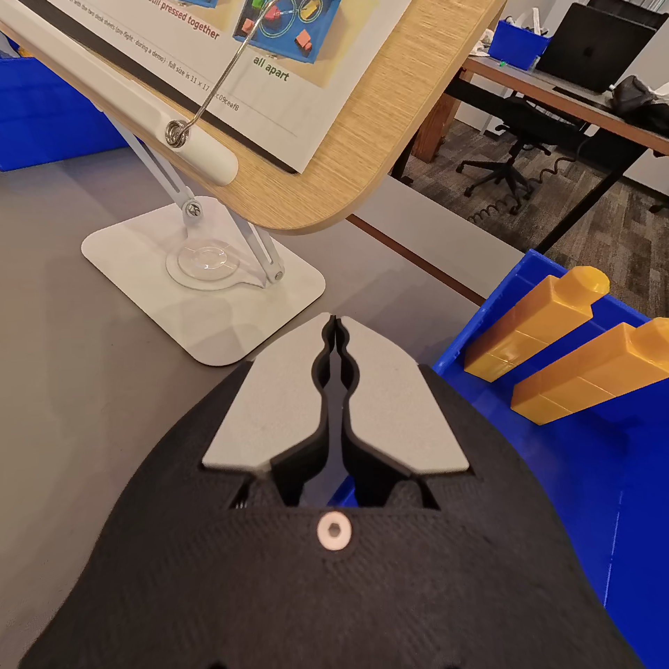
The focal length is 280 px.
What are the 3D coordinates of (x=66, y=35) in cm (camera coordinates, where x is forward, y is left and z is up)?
(16.9, 16.1, 18.0)

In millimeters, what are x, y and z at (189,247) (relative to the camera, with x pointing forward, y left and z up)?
(309, 160, 96)

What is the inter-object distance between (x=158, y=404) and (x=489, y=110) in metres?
1.672

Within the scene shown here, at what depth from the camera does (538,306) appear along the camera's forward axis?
0.707ft

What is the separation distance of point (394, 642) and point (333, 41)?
18.2 centimetres

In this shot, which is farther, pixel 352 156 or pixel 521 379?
pixel 521 379

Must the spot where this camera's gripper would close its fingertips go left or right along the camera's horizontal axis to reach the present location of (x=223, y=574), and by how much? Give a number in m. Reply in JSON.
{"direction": "left", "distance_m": 0.018}

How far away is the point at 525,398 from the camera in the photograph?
26.5cm

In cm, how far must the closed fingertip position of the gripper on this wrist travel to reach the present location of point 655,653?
27.5

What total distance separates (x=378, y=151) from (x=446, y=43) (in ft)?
0.140

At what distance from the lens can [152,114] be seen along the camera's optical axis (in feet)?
0.397

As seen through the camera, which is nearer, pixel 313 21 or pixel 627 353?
pixel 313 21

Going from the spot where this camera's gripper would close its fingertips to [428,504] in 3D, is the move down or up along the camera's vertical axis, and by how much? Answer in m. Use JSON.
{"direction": "down", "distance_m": 0.044}

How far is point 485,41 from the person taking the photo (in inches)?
51.75

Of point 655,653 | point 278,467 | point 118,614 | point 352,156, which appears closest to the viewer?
point 118,614

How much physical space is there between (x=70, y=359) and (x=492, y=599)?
30.6 centimetres

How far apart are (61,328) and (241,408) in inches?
10.59

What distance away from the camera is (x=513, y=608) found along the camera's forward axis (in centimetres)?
4.2

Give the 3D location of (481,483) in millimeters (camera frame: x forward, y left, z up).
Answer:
(62, -32, -33)

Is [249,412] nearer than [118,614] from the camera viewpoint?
No

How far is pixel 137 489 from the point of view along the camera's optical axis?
6.0 cm

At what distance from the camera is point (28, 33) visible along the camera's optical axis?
0.483 ft

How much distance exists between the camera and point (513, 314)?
24.4 centimetres

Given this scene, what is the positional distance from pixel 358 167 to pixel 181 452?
0.118 m

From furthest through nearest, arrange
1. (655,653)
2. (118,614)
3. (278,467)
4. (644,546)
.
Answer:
(644,546)
(655,653)
(278,467)
(118,614)

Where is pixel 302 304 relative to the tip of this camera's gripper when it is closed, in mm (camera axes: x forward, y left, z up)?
(159, 35, 25)

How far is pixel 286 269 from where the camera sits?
329 mm
